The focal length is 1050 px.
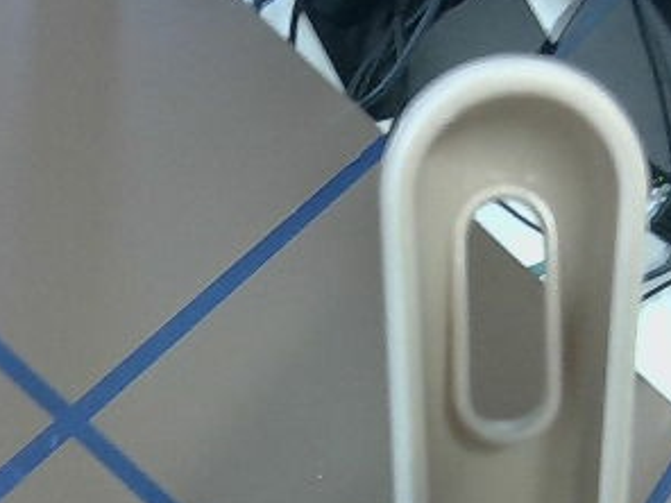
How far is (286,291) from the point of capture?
0.54 metres

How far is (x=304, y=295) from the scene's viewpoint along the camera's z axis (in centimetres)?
54.4

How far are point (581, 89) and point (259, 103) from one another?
478 mm

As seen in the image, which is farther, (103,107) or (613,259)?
(103,107)

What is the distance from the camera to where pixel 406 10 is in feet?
2.24

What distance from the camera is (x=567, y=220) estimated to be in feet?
0.48

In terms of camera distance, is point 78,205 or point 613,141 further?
point 78,205

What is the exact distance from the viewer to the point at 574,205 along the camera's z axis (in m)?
0.14

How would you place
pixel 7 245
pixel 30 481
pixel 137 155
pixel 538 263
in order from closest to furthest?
pixel 30 481 < pixel 7 245 < pixel 137 155 < pixel 538 263

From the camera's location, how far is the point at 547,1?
2.489 ft

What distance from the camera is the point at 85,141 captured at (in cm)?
55.0

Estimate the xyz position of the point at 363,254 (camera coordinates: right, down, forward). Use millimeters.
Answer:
(15, 2, 567)

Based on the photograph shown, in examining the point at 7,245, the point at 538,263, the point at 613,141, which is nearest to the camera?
the point at 613,141

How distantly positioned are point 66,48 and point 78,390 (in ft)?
0.63

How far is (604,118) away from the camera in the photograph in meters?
0.13

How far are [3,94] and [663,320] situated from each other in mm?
421

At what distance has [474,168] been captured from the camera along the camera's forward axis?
0.470 feet

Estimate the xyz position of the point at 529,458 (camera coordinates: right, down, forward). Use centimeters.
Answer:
(2.9, 3.1, 15.4)

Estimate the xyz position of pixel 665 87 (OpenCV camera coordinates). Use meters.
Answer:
(0.224, -0.112, 0.708)

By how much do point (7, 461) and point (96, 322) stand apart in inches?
3.07

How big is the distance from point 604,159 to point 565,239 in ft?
0.06

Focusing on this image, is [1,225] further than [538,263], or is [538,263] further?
[538,263]

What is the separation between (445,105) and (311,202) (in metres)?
0.44
